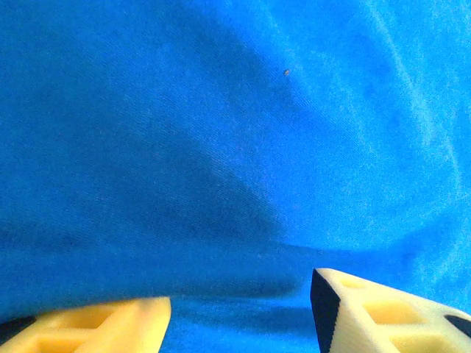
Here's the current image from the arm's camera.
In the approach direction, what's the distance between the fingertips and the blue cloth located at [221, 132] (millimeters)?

18

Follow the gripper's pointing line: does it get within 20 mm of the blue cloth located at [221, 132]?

No

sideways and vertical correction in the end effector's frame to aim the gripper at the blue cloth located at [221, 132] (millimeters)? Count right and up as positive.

-5, 45

